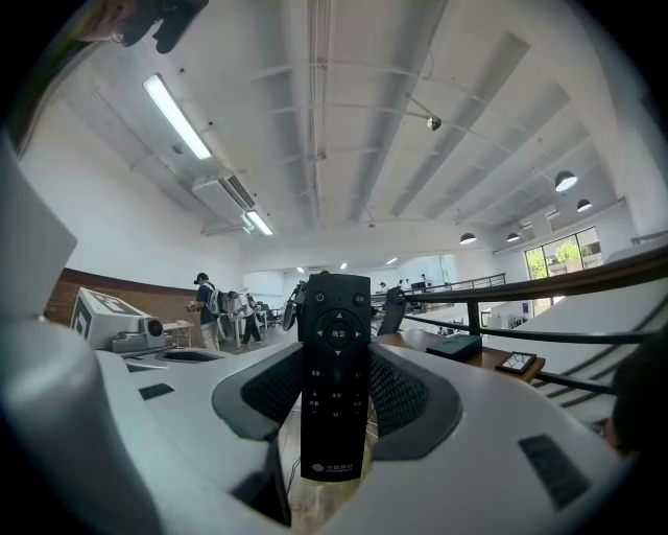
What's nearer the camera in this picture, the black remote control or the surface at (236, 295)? black remote control
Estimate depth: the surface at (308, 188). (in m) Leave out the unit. 3.25
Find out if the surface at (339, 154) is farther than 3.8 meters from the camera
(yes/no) No.
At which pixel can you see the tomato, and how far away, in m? Not visible.
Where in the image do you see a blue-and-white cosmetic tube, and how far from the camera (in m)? Not in the image.
